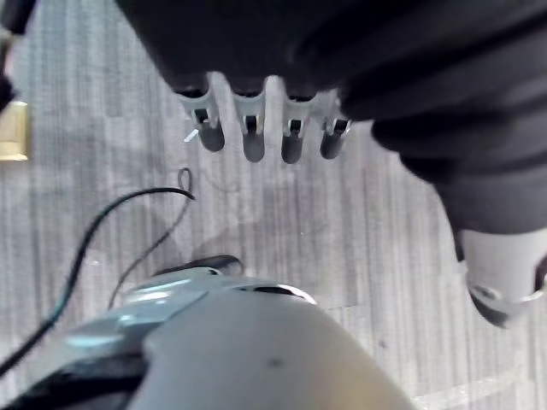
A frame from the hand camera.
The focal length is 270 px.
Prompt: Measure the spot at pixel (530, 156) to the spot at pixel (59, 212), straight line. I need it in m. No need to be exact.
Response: 0.65 m

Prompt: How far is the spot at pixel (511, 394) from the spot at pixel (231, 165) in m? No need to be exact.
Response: 1.09 m

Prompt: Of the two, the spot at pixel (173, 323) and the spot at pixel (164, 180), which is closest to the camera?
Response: the spot at pixel (173, 323)

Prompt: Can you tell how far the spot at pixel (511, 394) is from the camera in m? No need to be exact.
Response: 0.82 m

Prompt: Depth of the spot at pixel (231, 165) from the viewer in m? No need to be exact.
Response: 0.58 m

